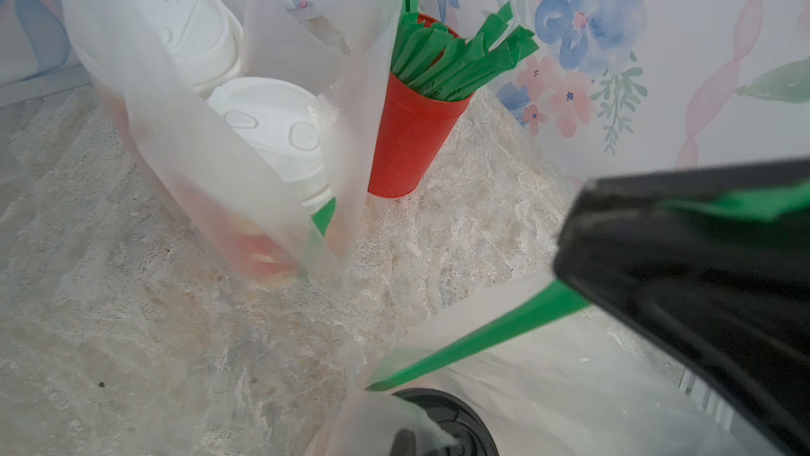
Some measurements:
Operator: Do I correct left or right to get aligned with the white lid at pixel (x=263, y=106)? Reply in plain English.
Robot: For the white lid at pixel (x=263, y=106), it's left.
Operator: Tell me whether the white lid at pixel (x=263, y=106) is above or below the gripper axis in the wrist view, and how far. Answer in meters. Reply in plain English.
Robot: Go 0.060 meters up.
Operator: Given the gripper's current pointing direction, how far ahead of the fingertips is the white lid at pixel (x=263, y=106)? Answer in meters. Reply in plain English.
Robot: About 0.150 meters, forward only.
